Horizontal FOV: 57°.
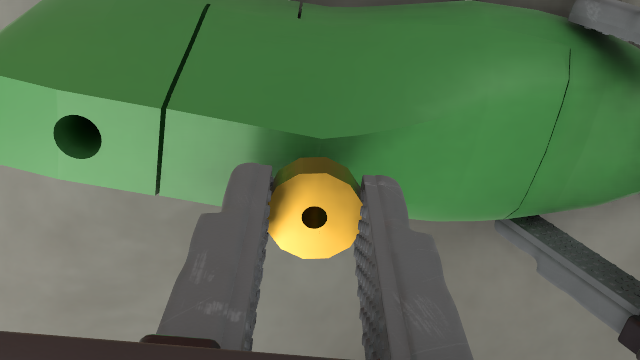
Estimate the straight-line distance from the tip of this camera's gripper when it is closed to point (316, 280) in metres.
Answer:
0.16

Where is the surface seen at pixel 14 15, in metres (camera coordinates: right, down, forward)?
(-0.132, -0.071, 0.254)

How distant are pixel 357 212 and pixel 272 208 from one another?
2.2 centimetres

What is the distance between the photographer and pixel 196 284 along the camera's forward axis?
0.352 ft

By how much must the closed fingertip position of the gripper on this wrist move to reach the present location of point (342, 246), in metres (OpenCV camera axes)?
(0.008, 0.012, -0.008)

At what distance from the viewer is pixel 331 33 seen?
212 millimetres

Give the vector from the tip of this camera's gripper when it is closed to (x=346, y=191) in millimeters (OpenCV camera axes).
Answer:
(8, -3, -15)

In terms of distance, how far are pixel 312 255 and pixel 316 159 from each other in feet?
0.08

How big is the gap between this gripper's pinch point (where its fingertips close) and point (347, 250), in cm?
14.8

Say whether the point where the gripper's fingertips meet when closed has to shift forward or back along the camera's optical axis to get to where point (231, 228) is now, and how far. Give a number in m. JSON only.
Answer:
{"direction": "back", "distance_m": 0.039}

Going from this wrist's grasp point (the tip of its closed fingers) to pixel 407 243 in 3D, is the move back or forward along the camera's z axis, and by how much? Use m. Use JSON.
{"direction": "back", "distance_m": 0.036}

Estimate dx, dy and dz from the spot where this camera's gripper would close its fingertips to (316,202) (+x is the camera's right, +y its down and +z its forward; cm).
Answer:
(0.1, 0.0, -1.3)

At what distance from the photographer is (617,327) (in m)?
0.23

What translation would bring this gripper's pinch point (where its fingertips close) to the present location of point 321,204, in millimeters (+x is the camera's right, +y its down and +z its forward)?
(2, 0, -13)

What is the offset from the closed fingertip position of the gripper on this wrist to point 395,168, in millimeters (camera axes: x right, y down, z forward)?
(27, -10, 30)

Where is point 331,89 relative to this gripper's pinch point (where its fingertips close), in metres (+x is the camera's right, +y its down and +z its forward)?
(0.005, -0.035, 0.024)

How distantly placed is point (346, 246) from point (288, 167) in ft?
0.09

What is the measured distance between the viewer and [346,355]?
1.112ft

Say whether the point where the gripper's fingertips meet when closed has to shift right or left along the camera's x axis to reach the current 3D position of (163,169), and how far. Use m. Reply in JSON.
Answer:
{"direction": "left", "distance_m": 0.045}

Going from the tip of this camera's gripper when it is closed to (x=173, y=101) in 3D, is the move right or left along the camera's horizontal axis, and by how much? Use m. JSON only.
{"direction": "left", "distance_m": 0.040}
